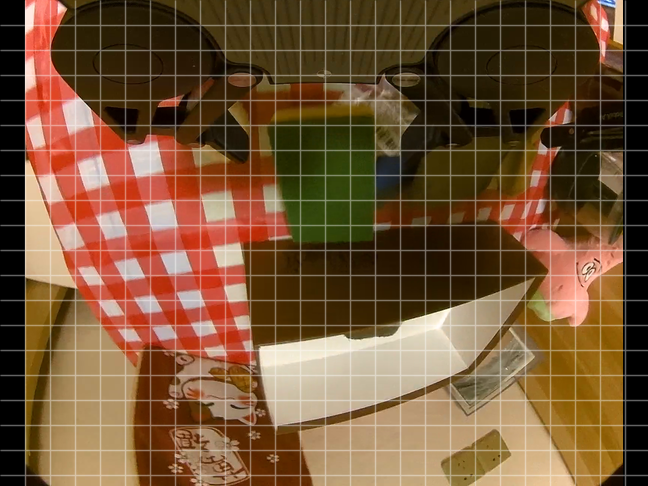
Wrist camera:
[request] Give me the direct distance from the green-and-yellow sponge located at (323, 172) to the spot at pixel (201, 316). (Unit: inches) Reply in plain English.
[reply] Straight line: 9.2 inches.
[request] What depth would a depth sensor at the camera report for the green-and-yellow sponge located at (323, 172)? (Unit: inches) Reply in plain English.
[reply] The camera is 7.6 inches from the green-and-yellow sponge located at (323, 172).
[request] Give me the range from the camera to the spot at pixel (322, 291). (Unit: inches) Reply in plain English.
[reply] Roughly 8.6 inches from the viewpoint.
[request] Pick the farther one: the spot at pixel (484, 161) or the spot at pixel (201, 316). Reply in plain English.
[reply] I'd go with the spot at pixel (201, 316).
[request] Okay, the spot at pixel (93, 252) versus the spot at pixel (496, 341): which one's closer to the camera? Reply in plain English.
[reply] The spot at pixel (93, 252) is nearer.
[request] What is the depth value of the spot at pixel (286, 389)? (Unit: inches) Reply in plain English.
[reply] Close to 14.3 inches.
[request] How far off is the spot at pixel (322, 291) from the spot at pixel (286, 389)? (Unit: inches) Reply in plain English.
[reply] About 9.6 inches apart.
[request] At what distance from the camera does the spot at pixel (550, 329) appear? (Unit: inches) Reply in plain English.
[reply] 17.9 inches from the camera.
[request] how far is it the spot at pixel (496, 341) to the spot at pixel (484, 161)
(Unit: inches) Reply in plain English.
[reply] It comes to 11.1 inches.
